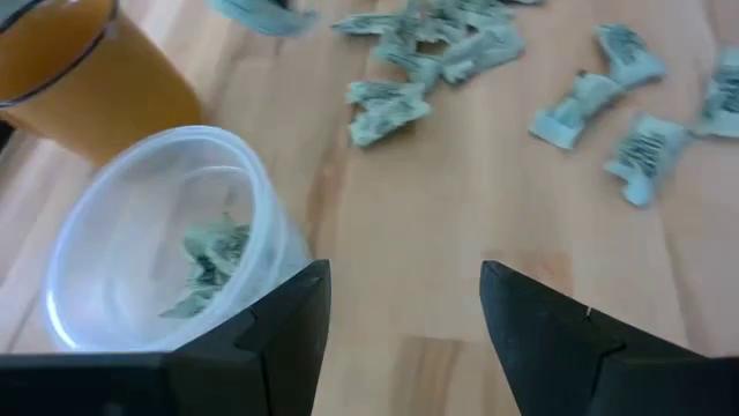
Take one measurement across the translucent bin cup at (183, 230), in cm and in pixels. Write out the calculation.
True size ≈ 10.5 cm
Edge pixels: (46, 308), (269, 182)
Size in the image = sqrt((269 - 46)^2 + (308 - 182)^2) = 256 px
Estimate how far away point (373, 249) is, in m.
0.220
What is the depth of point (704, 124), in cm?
20.0
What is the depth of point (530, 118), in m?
0.231
